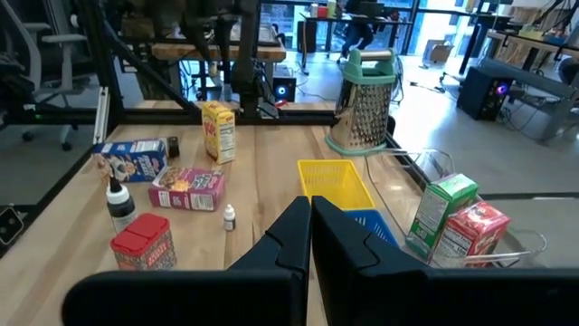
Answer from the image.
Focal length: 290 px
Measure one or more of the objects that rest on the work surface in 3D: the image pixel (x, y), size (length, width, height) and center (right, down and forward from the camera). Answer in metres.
red spice container: [147, 244]; [0.066, 0.044, 0.081]; [-0.190, 0.125, 0.387] m
small white dropper bottle: [229, 219]; [0.016, 0.013, 0.039]; [-0.099, 0.094, 0.486] m

